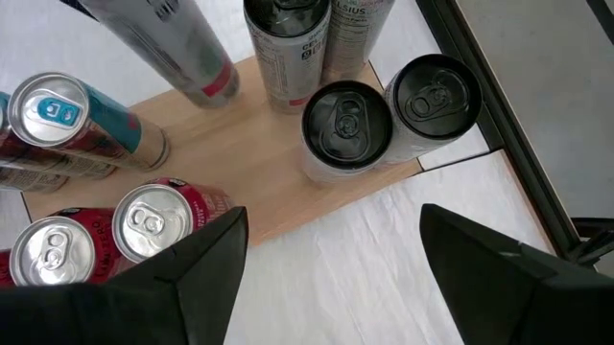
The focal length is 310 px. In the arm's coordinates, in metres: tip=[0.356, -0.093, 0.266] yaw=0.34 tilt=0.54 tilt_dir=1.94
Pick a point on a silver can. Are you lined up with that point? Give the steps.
Silver can: at (163, 28)
Going straight down, the gripper lands at: (317, 227)
Gap right in the picture: about -0.098 m
Gap up in the picture: about 0.116 m
Picture right, in the arm's axes = (cos(yaw), sin(yaw)) = (cos(0.34), sin(0.34)) = (0.943, 0.333)
Picture up, in the arm's axes = (-sin(yaw), cos(yaw)) = (-0.333, 0.943)
Move = gap right * picture right + gap up * picture up = -0.098 * (0.943, 0.333) + 0.116 * (-0.333, 0.943) = (-0.131, 0.077) m
Goal = tip + move = (0.356, -0.093) + (-0.131, 0.077) = (0.225, -0.016) m
Distance to move = sqrt((-0.131)^2 + 0.077^2) = 0.152 m
Lined up (within 0.02 m)? 0.152 >= 0.02, so no
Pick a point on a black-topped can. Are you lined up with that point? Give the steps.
Black-topped can: at (346, 132)
Going straight down, the gripper lands at: (317, 227)
Gap right in the picture: about 0.012 m
Gap up in the picture: about 0.054 m
Picture right, in the arm's axes = (cos(yaw), sin(yaw)) = (cos(0.34), sin(0.34)) = (0.943, 0.333)
Picture up, in the arm's axes = (-sin(yaw), cos(yaw)) = (-0.333, 0.943)
Move = gap right * picture right + gap up * picture up = 0.012 * (0.943, 0.333) + 0.054 * (-0.333, 0.943) = (-0.007, 0.055) m
Goal = tip + move = (0.356, -0.093) + (-0.007, 0.055) = (0.349, -0.038) m
Distance to move = sqrt((-0.007)^2 + 0.055^2) = 0.055 m
Lined up (within 0.02 m)? 0.055 >= 0.02, so no
